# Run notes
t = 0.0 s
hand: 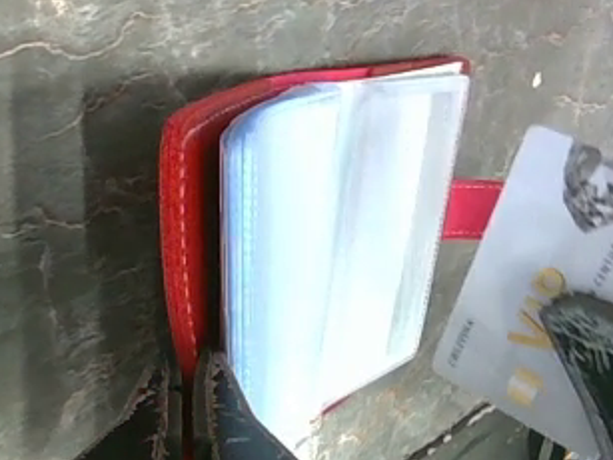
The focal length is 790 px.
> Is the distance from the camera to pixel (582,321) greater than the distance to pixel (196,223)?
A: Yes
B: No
A
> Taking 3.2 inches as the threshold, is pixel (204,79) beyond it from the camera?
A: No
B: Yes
B
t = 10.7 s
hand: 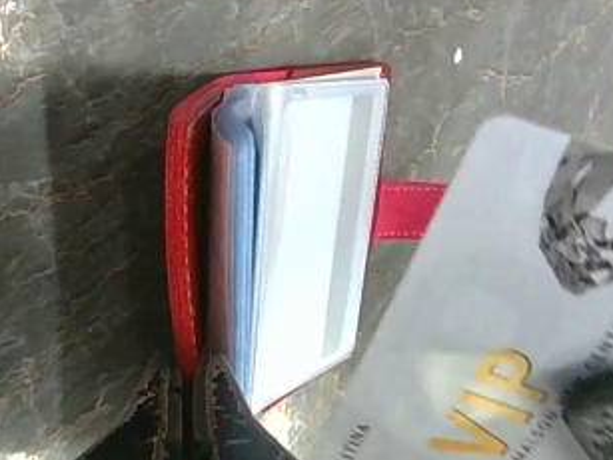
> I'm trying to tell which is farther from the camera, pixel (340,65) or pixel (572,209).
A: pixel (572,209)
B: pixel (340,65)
B
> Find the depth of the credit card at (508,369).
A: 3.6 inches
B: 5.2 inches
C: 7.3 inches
B
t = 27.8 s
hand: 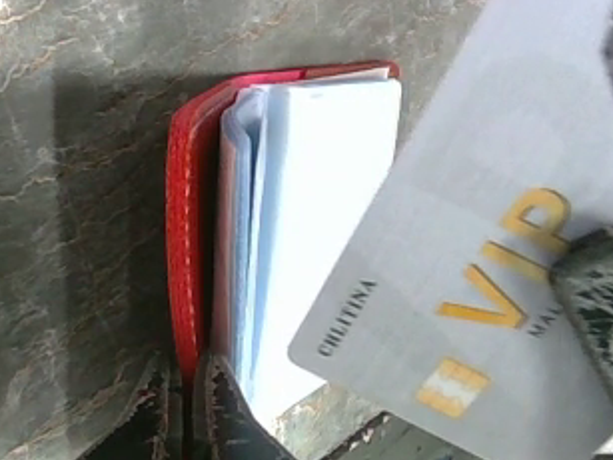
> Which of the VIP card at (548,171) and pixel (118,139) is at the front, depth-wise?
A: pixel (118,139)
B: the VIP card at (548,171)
B
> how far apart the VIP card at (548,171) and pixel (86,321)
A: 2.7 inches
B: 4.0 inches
B
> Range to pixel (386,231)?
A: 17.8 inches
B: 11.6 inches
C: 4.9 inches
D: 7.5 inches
C
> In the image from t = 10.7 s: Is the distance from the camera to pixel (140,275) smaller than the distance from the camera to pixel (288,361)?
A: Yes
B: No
A
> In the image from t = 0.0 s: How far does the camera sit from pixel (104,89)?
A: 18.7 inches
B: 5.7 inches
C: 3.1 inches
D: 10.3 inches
B
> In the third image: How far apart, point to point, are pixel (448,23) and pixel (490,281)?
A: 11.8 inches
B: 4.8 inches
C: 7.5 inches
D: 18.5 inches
C
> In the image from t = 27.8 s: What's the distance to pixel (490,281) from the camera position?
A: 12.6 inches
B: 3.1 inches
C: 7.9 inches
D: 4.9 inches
D
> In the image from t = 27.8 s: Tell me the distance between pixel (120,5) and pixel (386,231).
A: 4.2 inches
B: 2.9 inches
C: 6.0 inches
B
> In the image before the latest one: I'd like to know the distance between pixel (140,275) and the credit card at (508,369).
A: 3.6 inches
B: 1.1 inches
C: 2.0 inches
A
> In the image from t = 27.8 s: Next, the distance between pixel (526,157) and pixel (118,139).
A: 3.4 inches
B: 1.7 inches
A
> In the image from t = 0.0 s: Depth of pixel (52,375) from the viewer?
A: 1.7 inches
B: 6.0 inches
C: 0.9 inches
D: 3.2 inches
B
